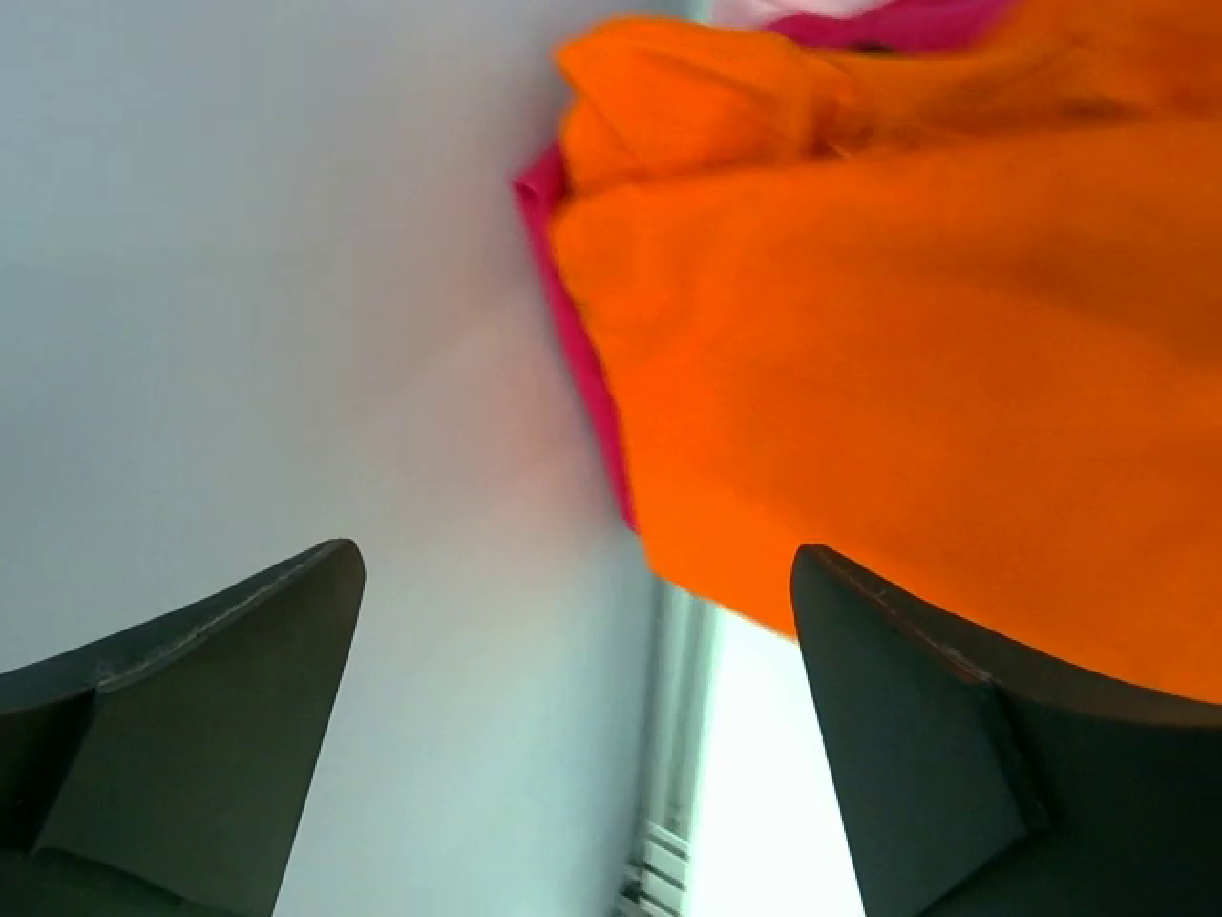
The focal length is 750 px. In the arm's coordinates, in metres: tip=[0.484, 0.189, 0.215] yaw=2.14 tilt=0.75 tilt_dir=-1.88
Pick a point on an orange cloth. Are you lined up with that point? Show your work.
Orange cloth: at (902, 300)
Spot straight below the gripper: (783, 412)
Gap right in the picture ≈ 0.035 m
Gap up in the picture ≈ 0.040 m
Picture right, in the arm's axes = (cos(yaw), sin(yaw)) = (cos(2.14), sin(2.14)) = (-0.539, 0.842)
Picture up, in the arm's axes = (-sin(yaw), cos(yaw)) = (-0.842, -0.539)
Move = gap right × picture right + gap up × picture up = 0.035 × (-0.539, 0.842) + 0.040 × (-0.842, -0.539) = (-0.053, 0.008) m
Target = tip + move = (0.484, 0.189) + (-0.053, 0.008) = (0.431, 0.197) m
Length of the move = √((-0.053)² + 0.008²) = 0.054 m
Lined up (within 0.02 m)? 0.054 ≥ 0.02, so no
